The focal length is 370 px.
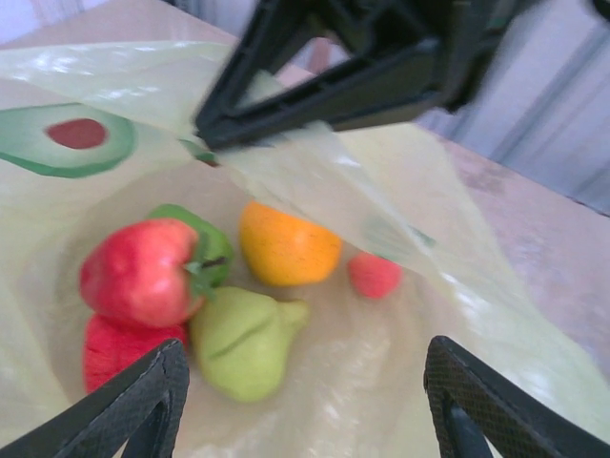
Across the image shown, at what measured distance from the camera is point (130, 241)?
0.191 m

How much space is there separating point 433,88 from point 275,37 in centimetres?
5.7

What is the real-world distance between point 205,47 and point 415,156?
0.335 meters

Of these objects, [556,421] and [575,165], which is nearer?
[556,421]

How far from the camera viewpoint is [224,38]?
1.648 ft

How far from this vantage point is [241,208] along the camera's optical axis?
1.122ft

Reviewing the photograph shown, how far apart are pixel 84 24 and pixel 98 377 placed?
0.459m

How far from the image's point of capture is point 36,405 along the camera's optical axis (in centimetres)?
22.8

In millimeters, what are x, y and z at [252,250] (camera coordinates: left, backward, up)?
(34, -262, -17)

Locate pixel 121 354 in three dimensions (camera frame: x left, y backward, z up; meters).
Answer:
(0.100, -0.206, -0.071)

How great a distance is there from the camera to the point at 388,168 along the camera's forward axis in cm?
40.8

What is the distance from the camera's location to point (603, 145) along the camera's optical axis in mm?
445

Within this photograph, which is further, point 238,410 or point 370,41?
point 238,410

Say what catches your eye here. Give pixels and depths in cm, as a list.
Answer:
- orange fruit (286, 242): 25.3 cm
- green pear (242, 339): 21.4 cm
- green fruit (217, 242): 25.6 cm
- small red fruit (374, 274): 29.0 cm
- red apple (142, 272): 18.6 cm

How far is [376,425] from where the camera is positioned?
10.02 inches

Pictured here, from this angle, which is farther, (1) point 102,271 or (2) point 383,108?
(1) point 102,271

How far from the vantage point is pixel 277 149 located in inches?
5.15

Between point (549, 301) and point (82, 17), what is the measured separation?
0.628 metres
